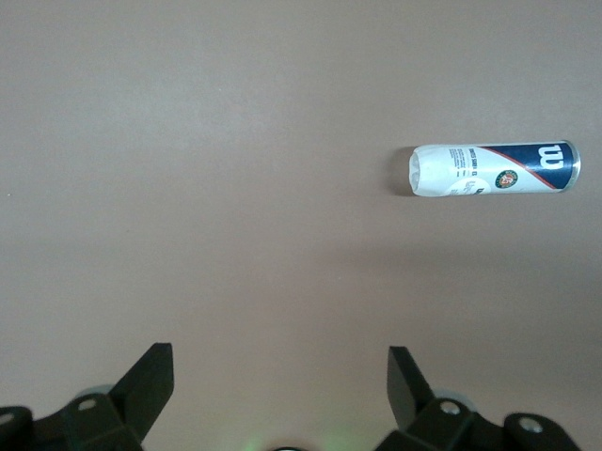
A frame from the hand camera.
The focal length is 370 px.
1. Compute the norm of the vector from point (23, 277) to the can located at (495, 169). Give it in centimeters. Round it. Return JSON.
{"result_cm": 76}
2. Compute the norm of the vector from point (298, 352) to point (510, 119). Give it in centimeters. Round it. Return JSON.
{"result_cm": 51}
3. Compute the norm of the vector from point (68, 24) to point (437, 38). Give it in centimeters. Round it. Return JSON.
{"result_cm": 54}
4. Compute the norm of the vector from point (311, 181) to point (382, 27). Give it in centimeters. Round it. Return JSON.
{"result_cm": 25}
5. When you look at this picture and think about how far things are from the camera, which would you say is nearer, the can located at (495, 169) or point (23, 277)? Return JSON.
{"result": "can located at (495, 169)"}
